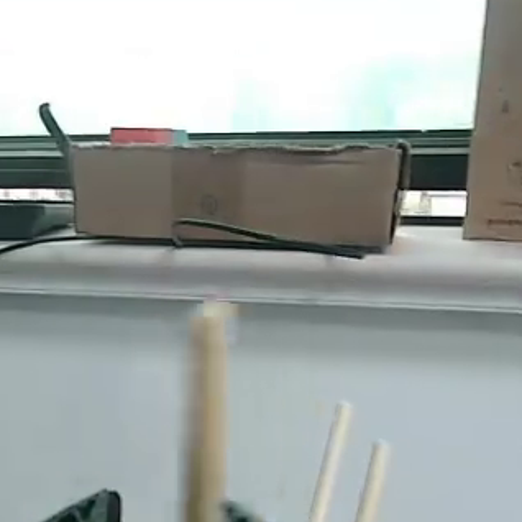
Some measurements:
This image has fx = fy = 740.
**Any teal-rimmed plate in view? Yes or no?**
no

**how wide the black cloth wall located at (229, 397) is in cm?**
There isn't a black cloth wall in this view.

